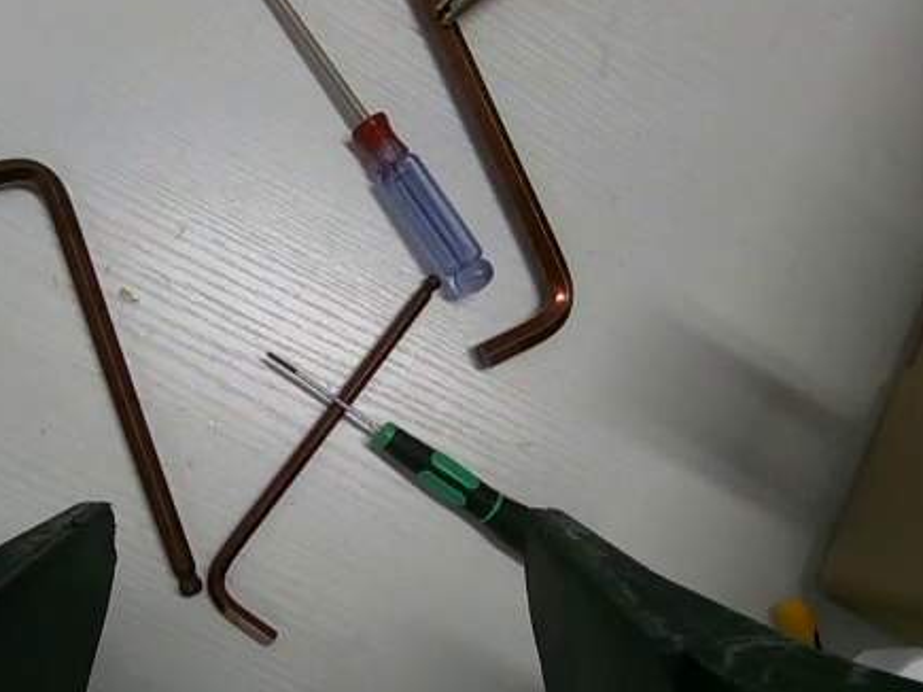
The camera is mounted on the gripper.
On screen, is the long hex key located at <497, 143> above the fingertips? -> Yes.
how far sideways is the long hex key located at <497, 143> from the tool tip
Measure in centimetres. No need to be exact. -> Estimate: 6 cm to the right.
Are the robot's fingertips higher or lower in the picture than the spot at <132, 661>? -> In the picture, the robot's fingertips appear higher than the spot at <132, 661>.
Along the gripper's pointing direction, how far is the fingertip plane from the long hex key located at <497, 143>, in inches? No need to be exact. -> Around 8 in to go.
